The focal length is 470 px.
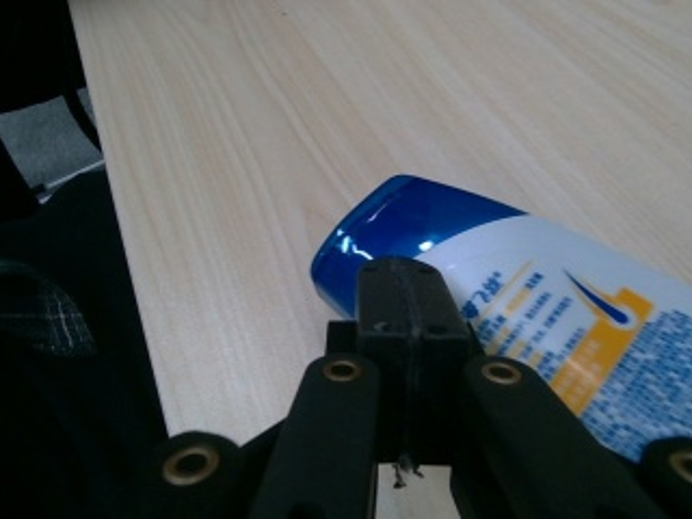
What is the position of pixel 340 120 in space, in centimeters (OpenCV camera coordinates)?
(-0.2, -5.7, 19.1)

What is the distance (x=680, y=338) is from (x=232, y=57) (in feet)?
0.69

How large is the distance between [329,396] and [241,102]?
17.4 cm

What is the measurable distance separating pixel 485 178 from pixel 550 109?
40 mm

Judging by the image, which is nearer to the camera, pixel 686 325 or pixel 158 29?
pixel 686 325

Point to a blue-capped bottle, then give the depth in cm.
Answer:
(582, 325), 10.1 cm

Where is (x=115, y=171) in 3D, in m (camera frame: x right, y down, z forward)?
(-0.099, -0.038, 0.202)

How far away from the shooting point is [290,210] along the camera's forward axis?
17.4 cm

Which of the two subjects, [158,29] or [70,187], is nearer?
[158,29]

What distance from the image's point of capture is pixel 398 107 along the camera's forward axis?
18.8 centimetres

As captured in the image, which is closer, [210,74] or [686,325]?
[686,325]

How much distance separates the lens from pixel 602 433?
9.0 centimetres

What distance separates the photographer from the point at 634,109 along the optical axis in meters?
0.17

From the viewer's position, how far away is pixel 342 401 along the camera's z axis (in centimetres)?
6.4

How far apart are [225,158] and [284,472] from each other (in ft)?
0.53

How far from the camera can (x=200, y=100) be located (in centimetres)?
21.4

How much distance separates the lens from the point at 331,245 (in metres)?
0.13

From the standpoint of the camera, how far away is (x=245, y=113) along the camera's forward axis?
204 mm
